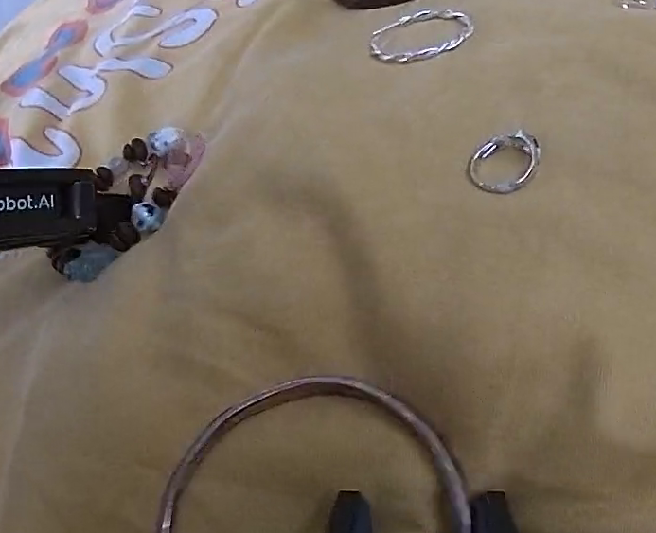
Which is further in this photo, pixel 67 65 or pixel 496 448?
pixel 67 65

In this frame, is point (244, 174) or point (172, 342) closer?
point (172, 342)

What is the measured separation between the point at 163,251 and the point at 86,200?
31mm

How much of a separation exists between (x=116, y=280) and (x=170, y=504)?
0.264ft

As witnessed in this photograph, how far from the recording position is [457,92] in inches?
7.00

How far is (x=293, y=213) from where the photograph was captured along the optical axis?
6.55 inches

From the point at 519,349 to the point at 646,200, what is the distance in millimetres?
52

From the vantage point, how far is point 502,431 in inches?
4.25

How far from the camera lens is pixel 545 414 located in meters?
0.106

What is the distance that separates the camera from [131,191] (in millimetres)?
205

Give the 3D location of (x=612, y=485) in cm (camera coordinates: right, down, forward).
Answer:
(5.2, 3.9, 9.3)

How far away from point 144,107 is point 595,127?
0.618 ft

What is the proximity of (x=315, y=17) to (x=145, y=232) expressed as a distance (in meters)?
0.127

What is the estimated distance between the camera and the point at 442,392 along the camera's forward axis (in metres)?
0.118

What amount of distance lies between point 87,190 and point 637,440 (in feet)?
0.555

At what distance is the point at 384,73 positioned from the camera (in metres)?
0.200

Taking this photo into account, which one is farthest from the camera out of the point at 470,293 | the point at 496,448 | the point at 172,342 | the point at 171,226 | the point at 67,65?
the point at 67,65

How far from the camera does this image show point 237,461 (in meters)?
0.127

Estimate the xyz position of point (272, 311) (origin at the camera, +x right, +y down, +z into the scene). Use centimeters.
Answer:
(-1.4, 1.1, 14.8)

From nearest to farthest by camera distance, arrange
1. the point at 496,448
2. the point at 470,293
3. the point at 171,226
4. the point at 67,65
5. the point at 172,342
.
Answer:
the point at 496,448, the point at 470,293, the point at 172,342, the point at 171,226, the point at 67,65

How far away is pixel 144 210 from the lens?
19.4 cm

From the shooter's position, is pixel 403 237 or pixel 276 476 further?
pixel 403 237

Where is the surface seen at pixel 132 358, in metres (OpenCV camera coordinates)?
(-0.055, 0.024, 0.157)
